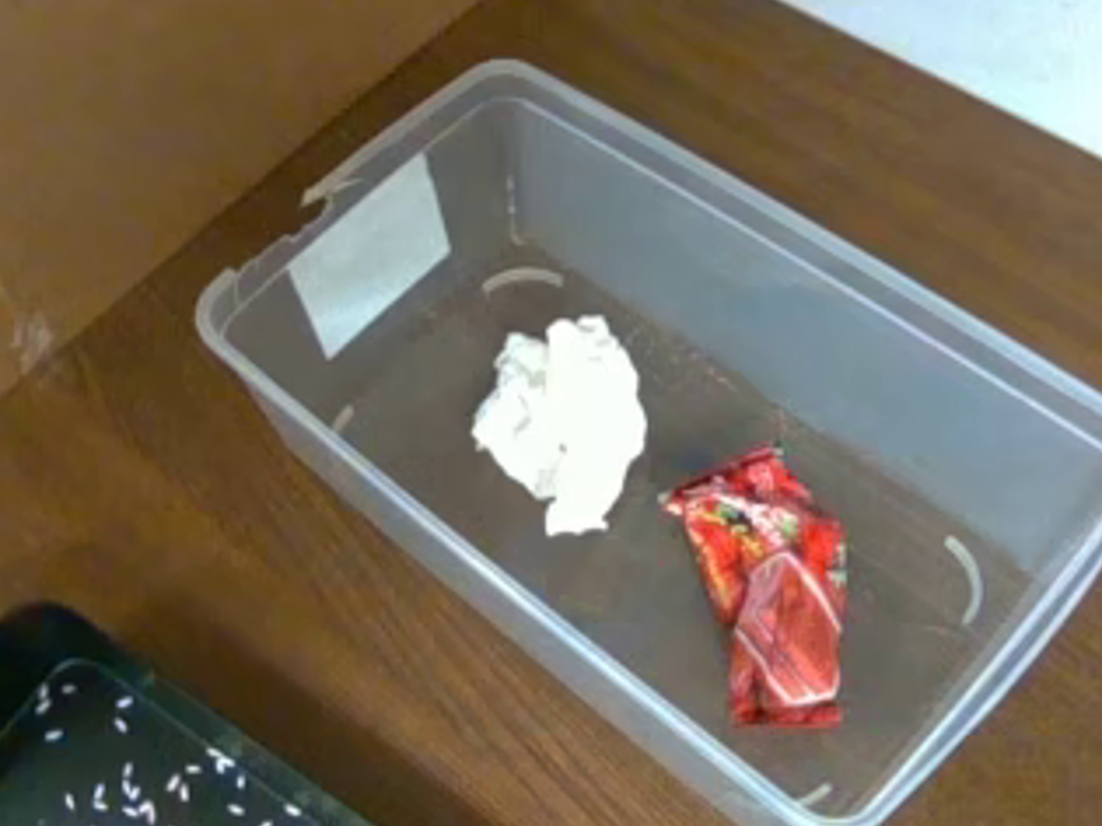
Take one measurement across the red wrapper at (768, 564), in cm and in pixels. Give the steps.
Real size ≈ 11.0 cm
Edge pixels: (736, 461), (819, 724)
Size in the image = √((819 − 736)² + (724 − 461)²) = 276 px
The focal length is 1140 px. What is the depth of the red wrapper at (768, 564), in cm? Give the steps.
Depth = focal length × real size / size in the image = 1140 × 11.0 / 276 = 45.4 cm
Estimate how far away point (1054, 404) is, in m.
0.39
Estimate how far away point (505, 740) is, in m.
0.45
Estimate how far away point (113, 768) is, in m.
0.46
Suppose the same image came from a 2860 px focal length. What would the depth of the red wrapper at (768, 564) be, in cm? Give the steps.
Depth = focal length × real size / size in the image = 2860 × 11.0 / 276 = 114.0 cm
